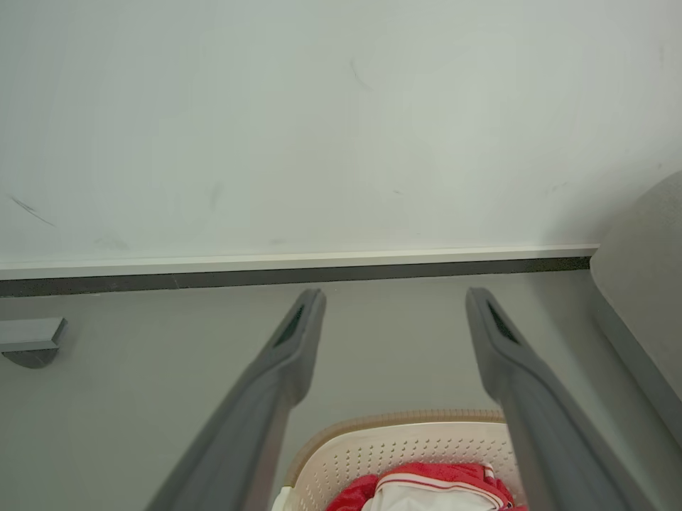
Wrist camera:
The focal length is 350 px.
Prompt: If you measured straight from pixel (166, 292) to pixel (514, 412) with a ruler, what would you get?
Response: They're about 0.680 m apart.

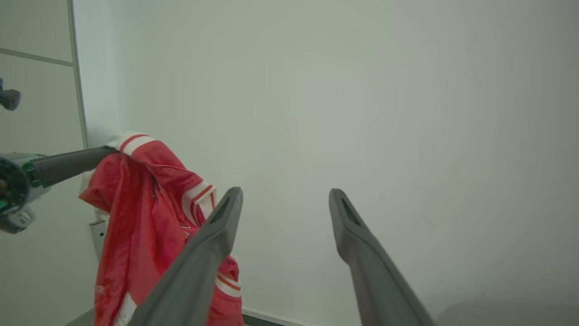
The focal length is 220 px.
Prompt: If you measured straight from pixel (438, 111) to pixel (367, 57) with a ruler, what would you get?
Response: They're about 0.198 m apart.

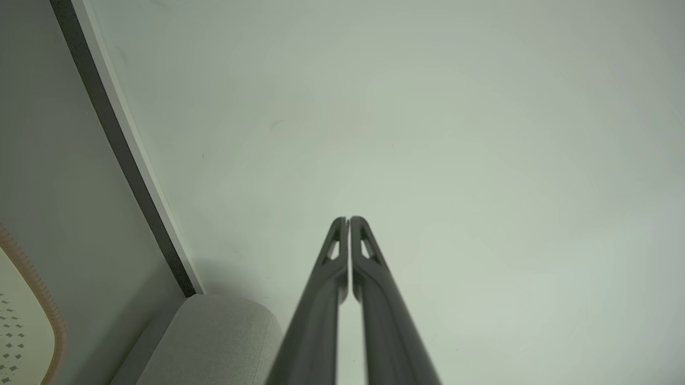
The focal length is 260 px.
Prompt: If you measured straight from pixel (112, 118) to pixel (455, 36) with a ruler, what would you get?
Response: They're about 0.682 m apart.

